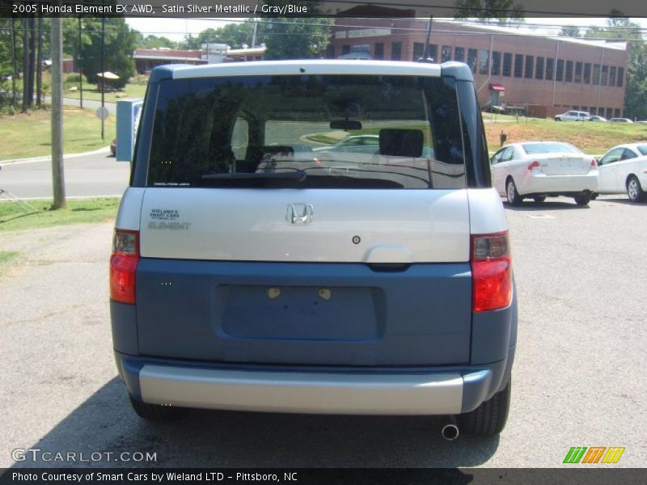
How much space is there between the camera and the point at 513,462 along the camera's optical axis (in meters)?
4.05

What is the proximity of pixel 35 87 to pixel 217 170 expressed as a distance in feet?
222

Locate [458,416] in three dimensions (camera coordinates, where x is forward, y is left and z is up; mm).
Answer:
(4398, -787, -1013)

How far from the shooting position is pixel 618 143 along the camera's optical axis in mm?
47688

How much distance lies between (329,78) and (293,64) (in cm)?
20

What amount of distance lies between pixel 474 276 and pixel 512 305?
0.40 metres

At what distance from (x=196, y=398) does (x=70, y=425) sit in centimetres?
140

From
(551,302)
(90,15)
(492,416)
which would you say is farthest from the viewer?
(90,15)

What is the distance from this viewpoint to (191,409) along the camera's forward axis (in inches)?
187

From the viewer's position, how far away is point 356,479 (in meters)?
3.86

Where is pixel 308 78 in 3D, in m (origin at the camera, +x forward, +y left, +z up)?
(3.77, 0.07, 0.81)

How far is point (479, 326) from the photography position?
11.9 feet

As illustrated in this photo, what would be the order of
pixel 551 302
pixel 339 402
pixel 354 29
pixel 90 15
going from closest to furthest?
pixel 339 402
pixel 551 302
pixel 90 15
pixel 354 29

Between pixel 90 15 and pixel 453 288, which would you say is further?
pixel 90 15

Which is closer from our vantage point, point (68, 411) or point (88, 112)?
point (68, 411)

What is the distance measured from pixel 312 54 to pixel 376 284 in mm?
59173

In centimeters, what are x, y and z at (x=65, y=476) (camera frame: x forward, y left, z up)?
(389, 133, -120)

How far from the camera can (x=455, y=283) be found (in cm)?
358

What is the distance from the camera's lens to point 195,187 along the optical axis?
12.2 ft

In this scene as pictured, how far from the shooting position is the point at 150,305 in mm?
3713

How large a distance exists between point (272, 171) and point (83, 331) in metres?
3.76

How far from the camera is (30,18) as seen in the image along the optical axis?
56.6 meters

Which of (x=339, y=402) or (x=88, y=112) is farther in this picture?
(x=88, y=112)
